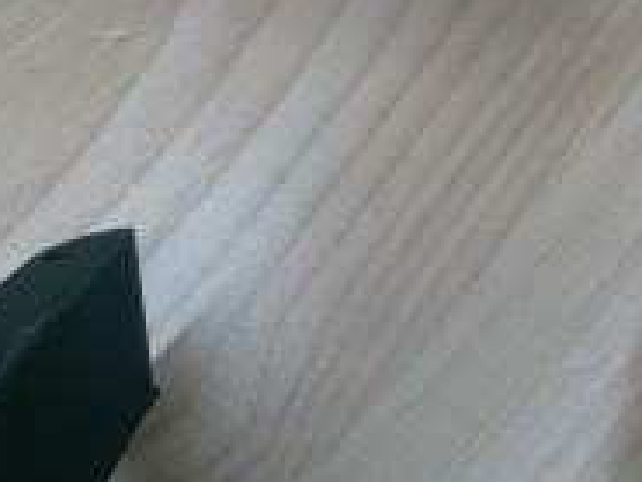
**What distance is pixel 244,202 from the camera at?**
11.7 centimeters

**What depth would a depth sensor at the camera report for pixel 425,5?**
13.3 centimeters

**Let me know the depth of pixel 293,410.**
10.2 centimeters

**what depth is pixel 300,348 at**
10.6 centimeters

